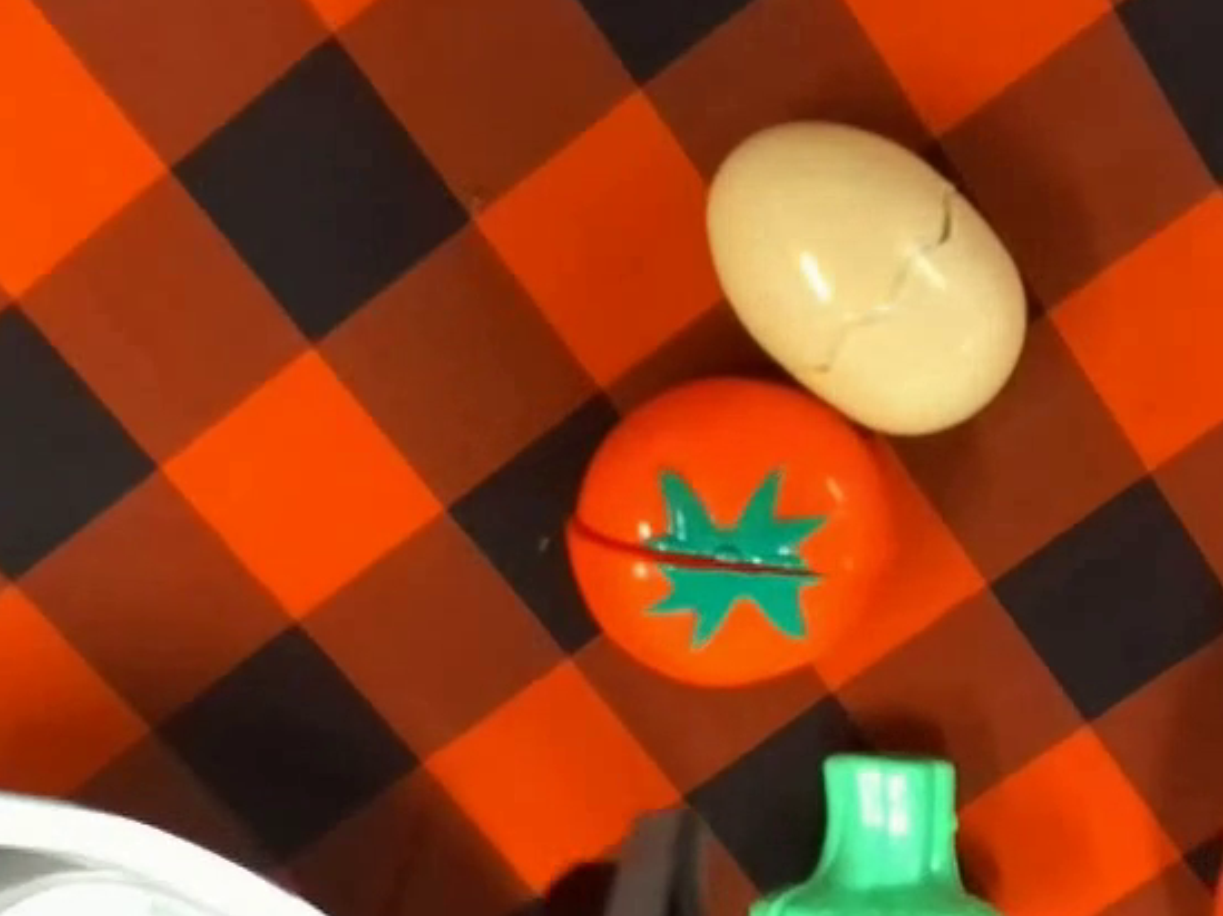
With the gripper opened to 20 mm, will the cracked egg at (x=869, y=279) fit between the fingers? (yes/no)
no
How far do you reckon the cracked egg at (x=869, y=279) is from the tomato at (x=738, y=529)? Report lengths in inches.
approximately 1.9 in
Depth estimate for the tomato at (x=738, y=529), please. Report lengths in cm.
approximately 28.9 cm
